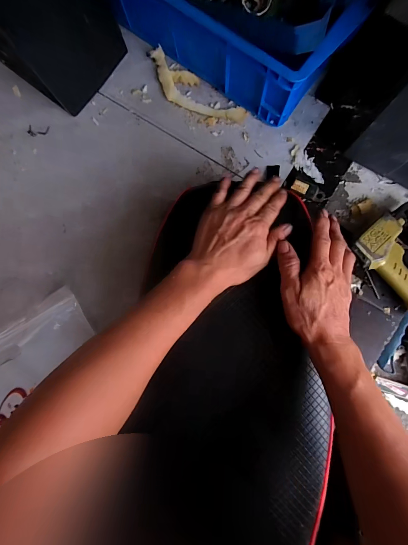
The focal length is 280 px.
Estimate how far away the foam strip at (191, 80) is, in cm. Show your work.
Edges: (148, 52), (241, 122)
Actual span ≈ 20.5 cm
Span in the image = √((241 − 148)² + (122 − 52)²) = 116 px
Depth = focal length × actual span / span in the image = 280 × 20.5 / 116 = 49.5 cm
